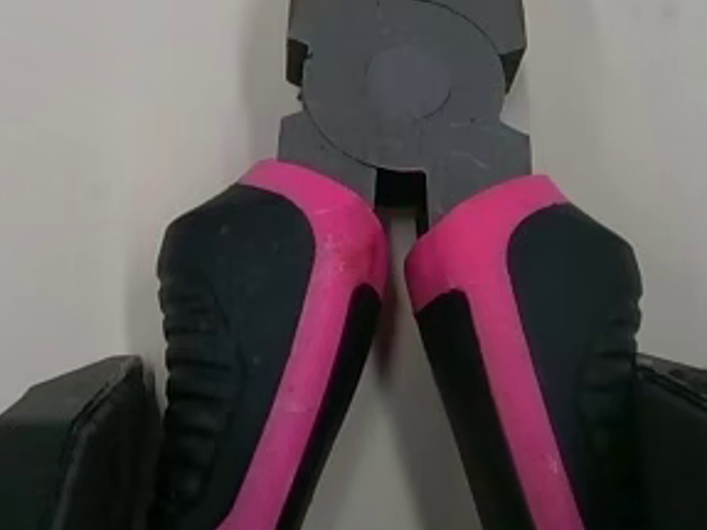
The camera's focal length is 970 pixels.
Comparing the spot at pixel (198, 55) and the spot at pixel (587, 410), the smaller distance from the camera belongs to the spot at pixel (587, 410).
The depth of the spot at pixel (543, 112) is 11 cm.
The estimated depth of the spot at pixel (161, 435) from the camera is 10 cm.
The depth of the spot at pixel (602, 472) is 8 cm.
In camera coordinates, the spot at pixel (380, 417) has a depth of 10 cm.
Along the camera's viewing axis, the spot at pixel (378, 373) is 10 cm out.
From the spot at pixel (543, 112) to the spot at pixel (380, 417) it is 4 cm.
